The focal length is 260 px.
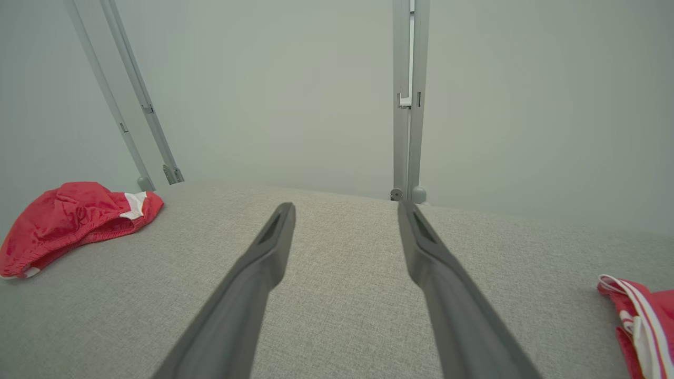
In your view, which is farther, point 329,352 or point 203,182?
point 203,182

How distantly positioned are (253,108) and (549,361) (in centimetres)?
88.0

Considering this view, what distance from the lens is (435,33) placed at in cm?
56.9

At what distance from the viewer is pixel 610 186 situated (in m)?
0.56

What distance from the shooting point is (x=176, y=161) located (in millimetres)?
1139

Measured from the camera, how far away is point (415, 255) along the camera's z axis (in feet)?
0.28

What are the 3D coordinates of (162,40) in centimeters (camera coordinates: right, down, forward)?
(-59.6, -50.7, 86.3)

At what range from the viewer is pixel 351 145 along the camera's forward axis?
2.515ft

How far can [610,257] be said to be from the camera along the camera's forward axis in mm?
298

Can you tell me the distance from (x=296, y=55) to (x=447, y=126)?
1.457 ft

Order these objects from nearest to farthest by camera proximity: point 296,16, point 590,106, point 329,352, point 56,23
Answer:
point 329,352 → point 590,106 → point 296,16 → point 56,23

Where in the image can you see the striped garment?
(639, 320)

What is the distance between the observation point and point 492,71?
559 millimetres

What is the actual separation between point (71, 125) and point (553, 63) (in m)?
1.34

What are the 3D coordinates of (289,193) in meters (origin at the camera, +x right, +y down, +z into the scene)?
(-0.097, 0.011, 0.528)

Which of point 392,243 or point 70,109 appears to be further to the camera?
point 70,109

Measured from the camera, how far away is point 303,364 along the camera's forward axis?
0.727 ft

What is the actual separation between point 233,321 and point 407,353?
211 millimetres
